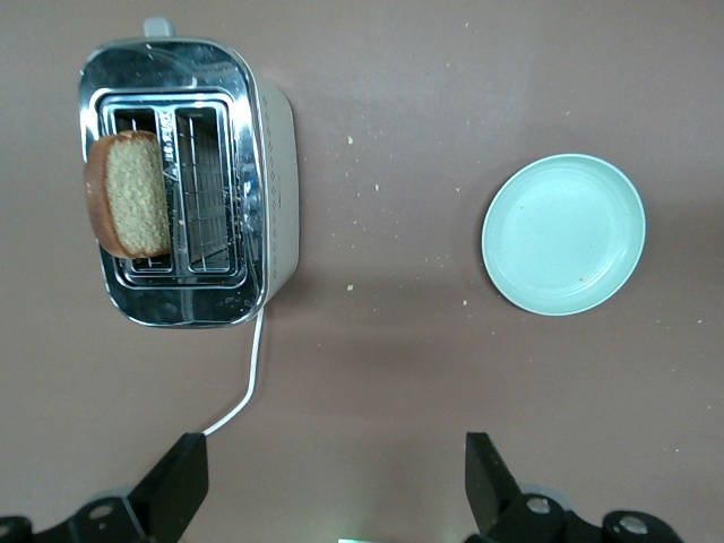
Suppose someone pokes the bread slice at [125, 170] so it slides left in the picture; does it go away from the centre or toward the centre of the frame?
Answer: away from the centre
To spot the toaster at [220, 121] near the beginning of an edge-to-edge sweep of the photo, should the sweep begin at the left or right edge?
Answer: left
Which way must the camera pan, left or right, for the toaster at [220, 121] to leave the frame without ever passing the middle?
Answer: right
